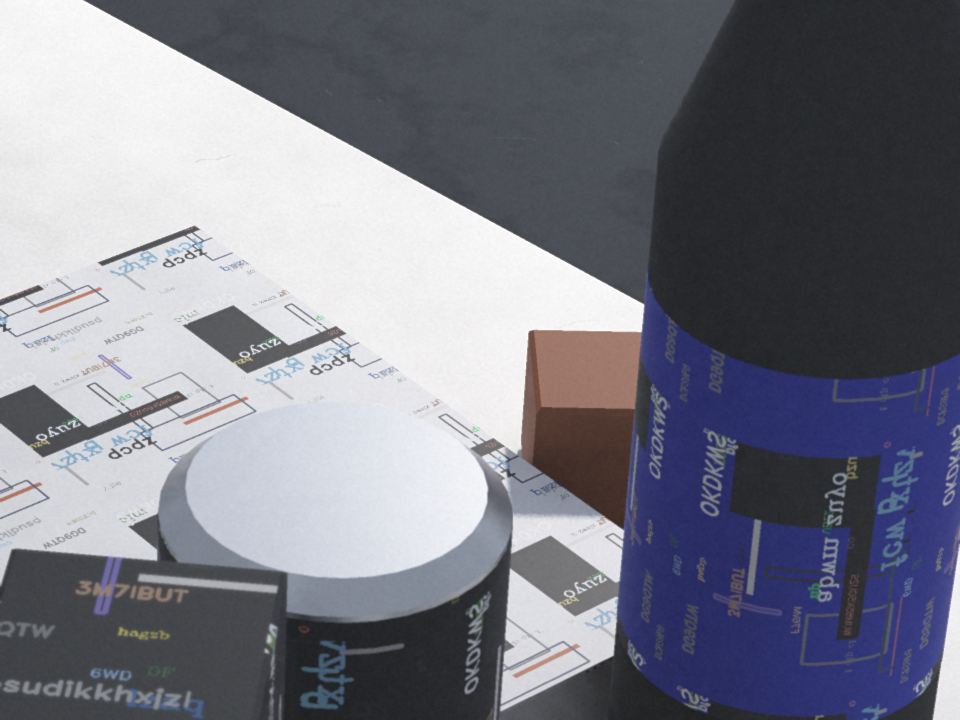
**What is the depth value of the spot at pixel (103, 447)? Answer in m.**
0.776

**What is the depth value of the spot at pixel (491, 576)? Answer in m.**
0.564

**What's the distance from my viewpoint to the spot at pixel (222, 587)? Answer in m.**
0.471

**What's the z-distance of the spot at pixel (854, 423) from the camera? Answer in m.**
0.641

**From the camera's point of view, is the spot at pixel (634, 290) or the spot at pixel (805, 346) farther away?**
spot at pixel (634, 290)

**Compute the depth of the spot at pixel (654, 121) in camera coordinates. Answer in m.**
2.813

**I need the actual distance from the spot at pixel (491, 576) to the spot at pixel (103, 447), not the on-screen one. Answer in m.**
0.227

